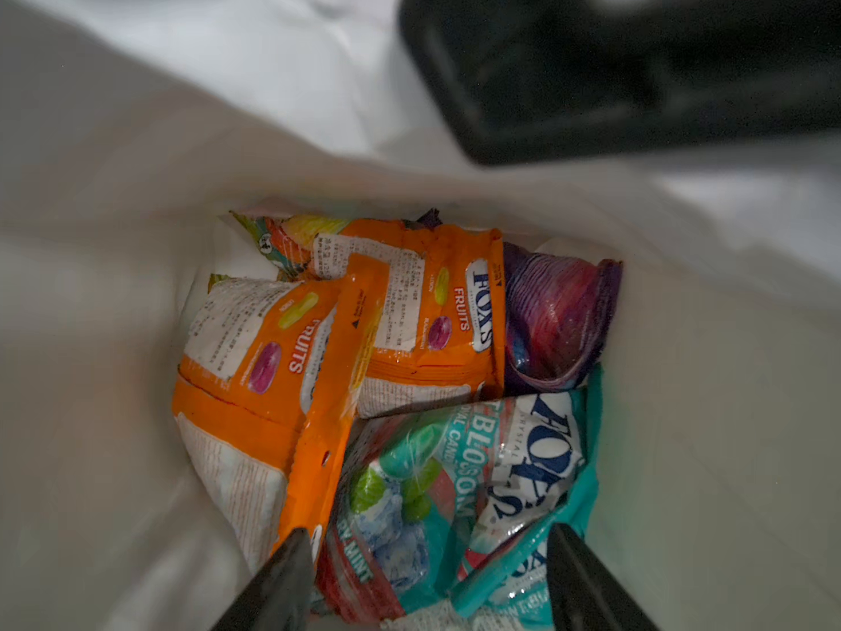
In the tool frame, the up-or-down offset from the tool line to the orange pack at (276, 353) is 0.007 metres up.
The distance separating the colourful packet at (460, 481) from the fingertips is 0.047 metres.
I need to move sideways to line up with the orange pack at (276, 353), and the move is 0.060 metres to the left.
Projected onto the approach axis, the distance from the fingertips to the orange pack at (276, 353) comes to 0.065 metres.
